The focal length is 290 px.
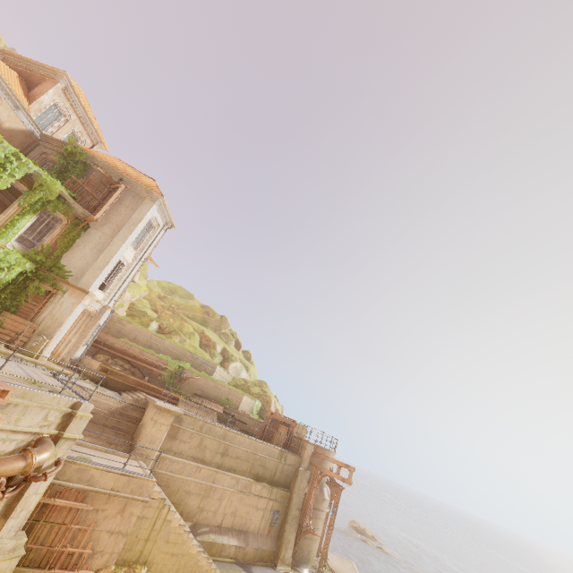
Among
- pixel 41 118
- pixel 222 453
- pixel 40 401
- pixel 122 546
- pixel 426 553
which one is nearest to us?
pixel 40 401

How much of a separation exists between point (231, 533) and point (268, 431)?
6.44 meters

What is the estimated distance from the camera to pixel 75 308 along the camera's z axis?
17344 mm

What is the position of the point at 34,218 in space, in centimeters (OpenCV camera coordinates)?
(-1500, -402, 1705)

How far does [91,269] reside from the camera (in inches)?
723

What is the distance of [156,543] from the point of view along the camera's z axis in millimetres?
11719

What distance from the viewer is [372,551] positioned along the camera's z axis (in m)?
37.1

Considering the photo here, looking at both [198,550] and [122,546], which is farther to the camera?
[198,550]

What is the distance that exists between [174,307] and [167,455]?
2363 cm

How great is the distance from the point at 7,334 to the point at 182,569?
14829 millimetres

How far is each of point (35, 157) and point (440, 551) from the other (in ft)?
296

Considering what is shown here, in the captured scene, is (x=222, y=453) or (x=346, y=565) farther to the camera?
(x=346, y=565)

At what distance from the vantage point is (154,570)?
455 inches

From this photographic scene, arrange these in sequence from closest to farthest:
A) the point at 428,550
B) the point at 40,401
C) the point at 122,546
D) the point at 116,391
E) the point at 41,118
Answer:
1. the point at 40,401
2. the point at 122,546
3. the point at 116,391
4. the point at 41,118
5. the point at 428,550

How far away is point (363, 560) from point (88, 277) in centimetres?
4234

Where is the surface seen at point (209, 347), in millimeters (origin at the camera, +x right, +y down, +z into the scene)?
(-9089, 7198, 33625)

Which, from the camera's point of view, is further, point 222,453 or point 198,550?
point 222,453

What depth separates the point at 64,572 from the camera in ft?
31.8

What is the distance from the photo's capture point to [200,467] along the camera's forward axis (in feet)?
51.6

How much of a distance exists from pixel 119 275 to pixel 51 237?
4.55 meters

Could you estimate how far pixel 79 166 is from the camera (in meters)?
19.6

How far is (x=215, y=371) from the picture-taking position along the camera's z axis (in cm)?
2639

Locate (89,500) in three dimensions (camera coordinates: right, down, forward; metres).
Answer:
(-7.23, 7.89, 10.55)
